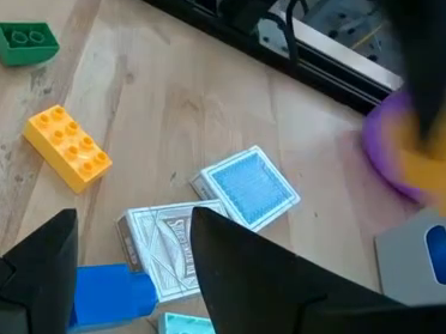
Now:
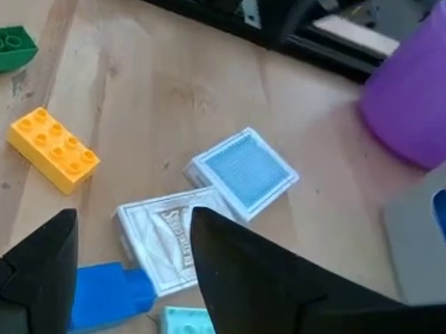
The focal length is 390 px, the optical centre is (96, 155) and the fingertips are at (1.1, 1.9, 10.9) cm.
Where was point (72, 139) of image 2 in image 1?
[87, 139]
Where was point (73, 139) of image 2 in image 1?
[88, 139]
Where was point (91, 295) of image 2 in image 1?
[95, 294]
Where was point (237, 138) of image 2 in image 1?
[245, 155]
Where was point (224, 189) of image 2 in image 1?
[229, 204]
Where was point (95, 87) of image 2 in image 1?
[111, 91]
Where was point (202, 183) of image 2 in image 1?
[207, 196]
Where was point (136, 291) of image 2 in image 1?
[139, 295]
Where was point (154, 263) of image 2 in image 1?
[157, 269]
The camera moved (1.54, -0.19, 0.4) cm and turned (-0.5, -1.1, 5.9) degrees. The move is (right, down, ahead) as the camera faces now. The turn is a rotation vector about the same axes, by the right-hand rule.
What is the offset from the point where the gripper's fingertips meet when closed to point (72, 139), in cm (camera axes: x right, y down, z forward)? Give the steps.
Same point in image 1: (87, 139)
Lens distortion: small
With the camera's turn undone = (87, 139) rotated by (0.5, 1.1, -5.9) degrees = (93, 136)
Disparity in x = 93 - 72 = 21 px
Pixels from centre = 93 - 96 = -3 px
Depth = (focal length * move right - pixels from centre * move ahead) / disparity = (390 * 1.54 - (-3) * 0.4) / 21 = (600.6 - (-1.2)) / 21 = 601.8 / 21 = 28.7 cm
Right of the camera = (x - centre x) * depth / focal length = (72 - 96) * 28.7 / 390 = -1.8 cm
Down from the camera = (y - centre y) * depth / focal length = (139 - 155) * 28.7 / 390 = -1.2 cm
From the fingertips = (right, down, depth) - fingertips = (-1.8, -1.2, 28.7) - (1.1, 1.9, 10.9) = (-2.9, -3.1, 17.8) cm
Would closing now pinch that exact spot? no
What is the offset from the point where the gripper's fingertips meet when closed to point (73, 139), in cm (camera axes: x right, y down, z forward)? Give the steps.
Same point in image 1: (88, 139)
Lens distortion: small
With the camera's turn undone = (88, 139) rotated by (0.5, 1.1, -5.9) degrees = (94, 136)
Disparity in x = 94 - 73 = 21 px
Pixels from centre = 94 - 96 = -2 px
Depth = (focal length * move right - pixels from centre * move ahead) / disparity = (390 * 1.54 - (-2) * 0.4) / 21 = (600.6 - (-0.8)) / 21 = 601.4 / 21 = 28.6 cm
Right of the camera = (x - centre x) * depth / focal length = (73 - 96) * 28.6 / 390 = -1.7 cm
Down from the camera = (y - centre y) * depth / focal length = (139 - 155) * 28.6 / 390 = -1.2 cm
From the fingertips = (right, down, depth) - fingertips = (-1.7, -1.2, 28.6) - (1.1, 1.9, 10.9) = (-2.8, -3.1, 17.7) cm
Would closing now pinch that exact spot? no
